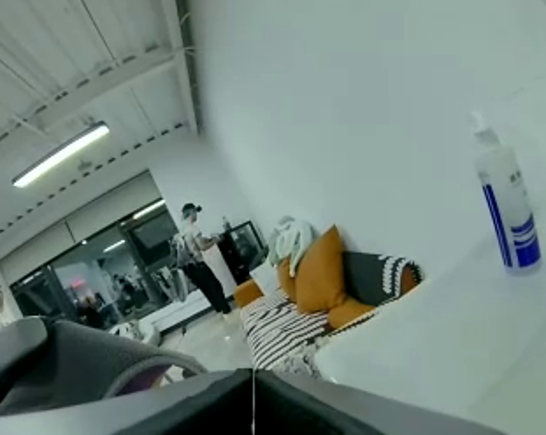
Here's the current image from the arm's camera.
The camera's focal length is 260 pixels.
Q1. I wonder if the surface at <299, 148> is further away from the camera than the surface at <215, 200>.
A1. No

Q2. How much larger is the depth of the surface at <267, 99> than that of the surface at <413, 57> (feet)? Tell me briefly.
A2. Approximately 2.8 ft.

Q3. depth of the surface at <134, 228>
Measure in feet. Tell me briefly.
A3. 12.2 ft or so.

